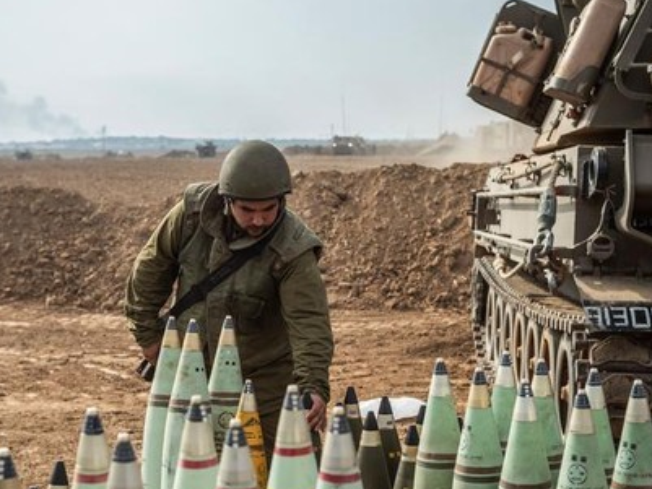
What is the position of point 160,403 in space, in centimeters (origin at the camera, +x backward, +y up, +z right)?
(-408, -54, -56)

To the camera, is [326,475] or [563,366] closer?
[326,475]

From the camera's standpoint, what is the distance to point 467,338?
13227 millimetres

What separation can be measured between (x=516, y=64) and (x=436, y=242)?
809 cm

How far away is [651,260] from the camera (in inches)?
263

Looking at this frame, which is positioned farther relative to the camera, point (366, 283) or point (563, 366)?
point (366, 283)

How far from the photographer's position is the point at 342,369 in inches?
452

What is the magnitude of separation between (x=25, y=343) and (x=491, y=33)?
6.57m

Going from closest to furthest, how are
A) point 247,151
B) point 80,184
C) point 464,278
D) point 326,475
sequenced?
1. point 326,475
2. point 247,151
3. point 464,278
4. point 80,184

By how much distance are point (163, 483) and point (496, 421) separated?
104 centimetres

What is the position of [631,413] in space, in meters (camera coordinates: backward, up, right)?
(-3.40, -0.47, 0.84)

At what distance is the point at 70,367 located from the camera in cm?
1172

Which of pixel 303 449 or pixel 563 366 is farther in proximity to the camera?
pixel 563 366

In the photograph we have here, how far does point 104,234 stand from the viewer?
19.7m

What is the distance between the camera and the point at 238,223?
194 inches

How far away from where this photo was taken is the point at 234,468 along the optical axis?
9.43 ft

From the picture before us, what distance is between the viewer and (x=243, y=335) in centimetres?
511

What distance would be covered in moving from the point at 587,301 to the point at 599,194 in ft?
2.24

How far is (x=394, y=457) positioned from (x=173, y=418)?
30.3 inches

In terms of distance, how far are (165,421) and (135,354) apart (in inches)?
347

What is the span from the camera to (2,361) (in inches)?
478

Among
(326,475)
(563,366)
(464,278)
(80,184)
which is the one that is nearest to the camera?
(326,475)

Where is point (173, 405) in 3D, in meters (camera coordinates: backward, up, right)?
(-3.83, -0.51, -0.48)
